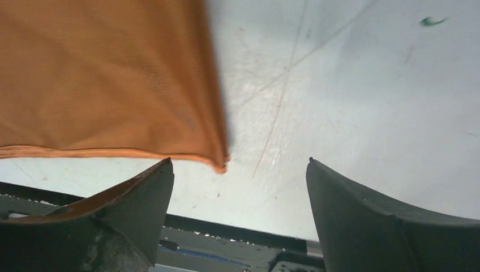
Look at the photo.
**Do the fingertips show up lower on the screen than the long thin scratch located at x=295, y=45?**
Yes.

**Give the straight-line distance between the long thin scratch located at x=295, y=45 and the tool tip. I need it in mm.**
80mm.

